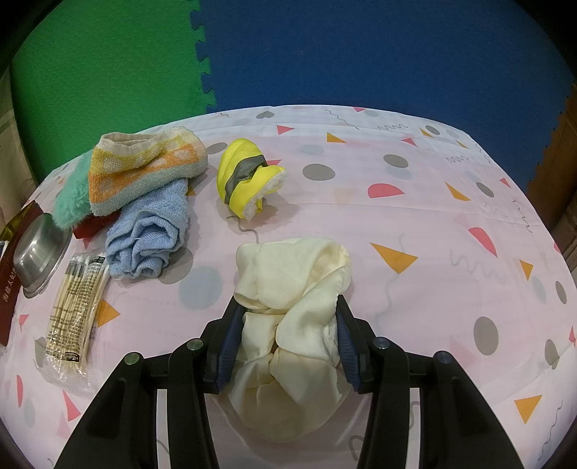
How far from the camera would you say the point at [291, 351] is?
About 86 millimetres.
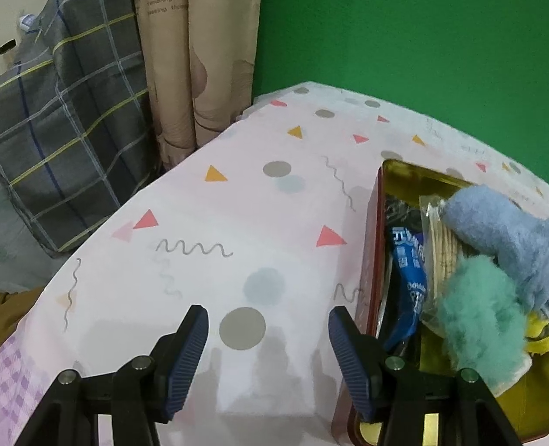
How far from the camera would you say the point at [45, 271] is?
About 481 millimetres.
